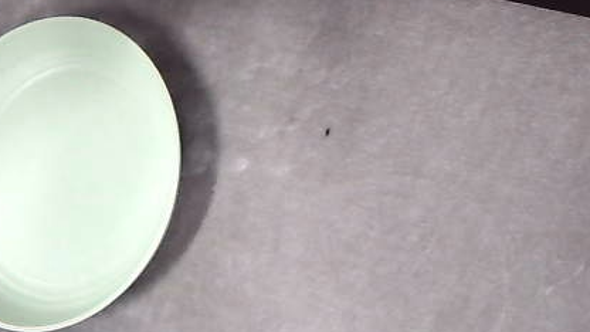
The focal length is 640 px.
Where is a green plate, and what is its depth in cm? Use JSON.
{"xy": [48, 172], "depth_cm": 43.0}
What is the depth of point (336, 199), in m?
0.36
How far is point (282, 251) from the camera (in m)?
0.37
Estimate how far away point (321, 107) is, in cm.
37.0
